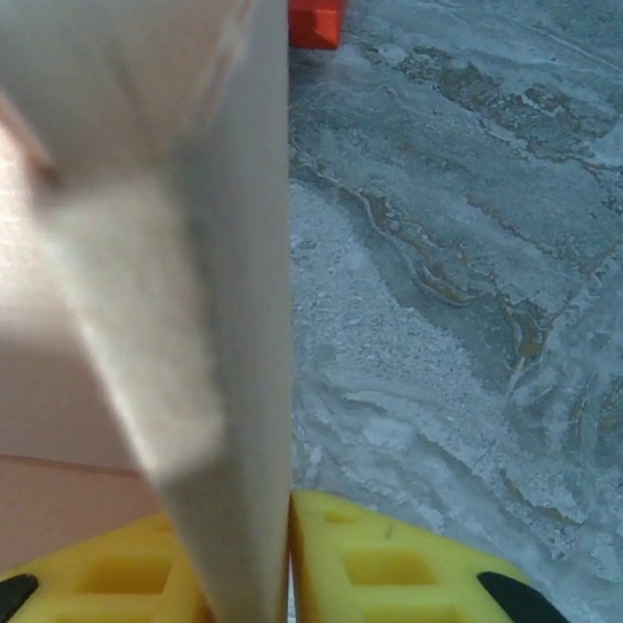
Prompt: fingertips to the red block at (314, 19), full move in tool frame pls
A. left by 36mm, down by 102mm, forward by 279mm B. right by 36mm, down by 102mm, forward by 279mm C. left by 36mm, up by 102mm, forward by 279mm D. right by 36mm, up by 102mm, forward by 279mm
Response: D.

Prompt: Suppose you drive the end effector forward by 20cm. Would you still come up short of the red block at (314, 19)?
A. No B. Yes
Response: B.

